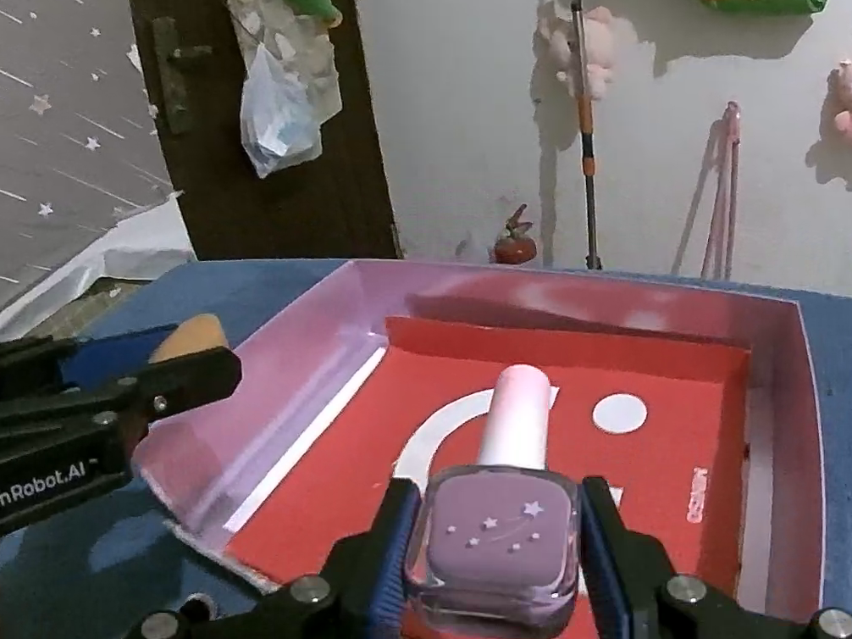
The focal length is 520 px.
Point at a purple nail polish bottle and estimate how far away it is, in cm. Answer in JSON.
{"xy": [495, 548], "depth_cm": 9.8}
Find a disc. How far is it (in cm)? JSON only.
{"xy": [194, 336], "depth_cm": 17.4}
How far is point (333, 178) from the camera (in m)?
1.36
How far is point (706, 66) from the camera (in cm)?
111.0
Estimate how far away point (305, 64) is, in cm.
110.2
